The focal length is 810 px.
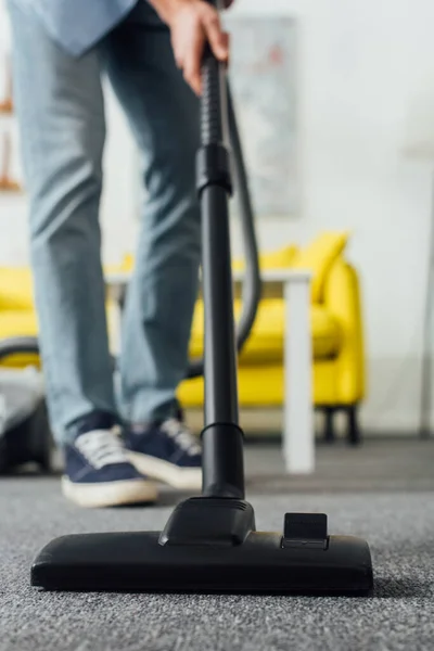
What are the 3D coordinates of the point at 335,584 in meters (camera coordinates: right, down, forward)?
(0.08, 0.16, 0.51)

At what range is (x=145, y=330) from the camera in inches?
48.9

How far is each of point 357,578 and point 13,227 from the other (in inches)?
145

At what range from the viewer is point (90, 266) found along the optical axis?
1.10 m

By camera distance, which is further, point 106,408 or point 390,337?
point 390,337

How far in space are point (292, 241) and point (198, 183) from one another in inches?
122

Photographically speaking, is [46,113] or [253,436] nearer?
[46,113]

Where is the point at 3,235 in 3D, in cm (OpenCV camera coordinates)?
(-104, -44, 397)

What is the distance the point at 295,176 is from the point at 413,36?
0.90 meters

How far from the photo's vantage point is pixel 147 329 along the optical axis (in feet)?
4.08

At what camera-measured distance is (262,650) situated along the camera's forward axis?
16.0 inches

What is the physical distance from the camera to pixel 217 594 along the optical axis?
0.53 m

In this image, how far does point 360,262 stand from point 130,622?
11.6 ft

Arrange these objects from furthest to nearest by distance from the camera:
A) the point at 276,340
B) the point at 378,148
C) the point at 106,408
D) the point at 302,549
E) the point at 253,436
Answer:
the point at 378,148 > the point at 253,436 > the point at 276,340 > the point at 106,408 > the point at 302,549

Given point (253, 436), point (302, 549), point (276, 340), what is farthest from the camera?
point (253, 436)

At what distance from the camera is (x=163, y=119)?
1.20 m

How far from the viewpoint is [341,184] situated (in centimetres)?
392

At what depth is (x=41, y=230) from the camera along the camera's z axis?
1.10m

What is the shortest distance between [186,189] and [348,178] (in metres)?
2.81

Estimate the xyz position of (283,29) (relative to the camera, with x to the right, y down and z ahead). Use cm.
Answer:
(32, -144, 396)

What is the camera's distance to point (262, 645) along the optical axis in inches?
16.3

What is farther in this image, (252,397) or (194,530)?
(252,397)

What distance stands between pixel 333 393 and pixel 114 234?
158 centimetres
